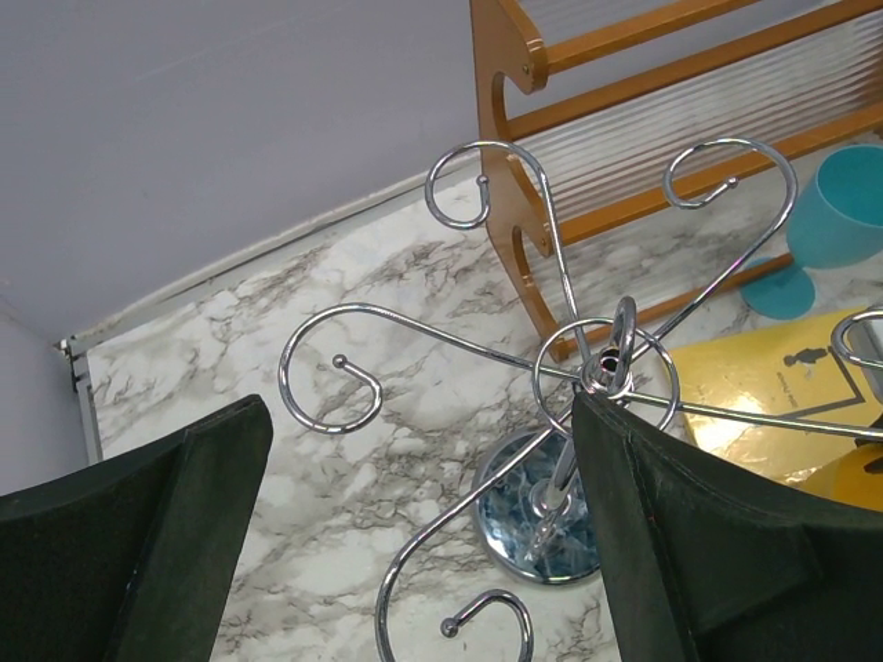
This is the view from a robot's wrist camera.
Lateral shift needed to align the end effector with the blue cup?
A. left by 12.3 in
B. right by 12.3 in

B

The blue cup — how far ahead of the fingertips along the approach axis?
A. 9.9 in
B. 7.1 in

A

